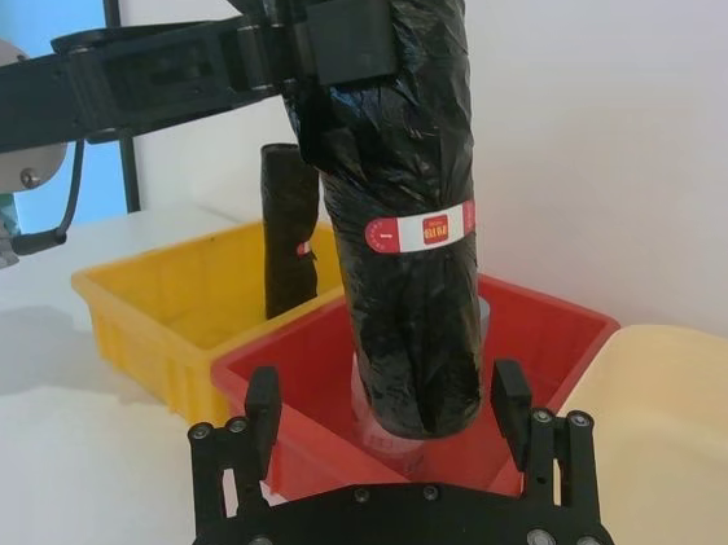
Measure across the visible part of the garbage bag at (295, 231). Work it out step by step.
Physical span ≈ 4.3 cm
Endpoints: (264, 231), (314, 231)
Apparent span = 314 − 264 = 50 px
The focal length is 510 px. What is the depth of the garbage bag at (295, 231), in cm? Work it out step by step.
Depth = focal length × physical span ÷ apparent span = 510 × 4.3 ÷ 50 = 43.9 cm
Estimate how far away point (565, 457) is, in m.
0.137
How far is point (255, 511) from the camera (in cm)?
10.9
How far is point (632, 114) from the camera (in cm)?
38.5
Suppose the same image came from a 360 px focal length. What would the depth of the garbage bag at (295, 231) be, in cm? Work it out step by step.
Depth = focal length × physical span ÷ apparent span = 360 × 4.3 ÷ 50 = 31.0 cm
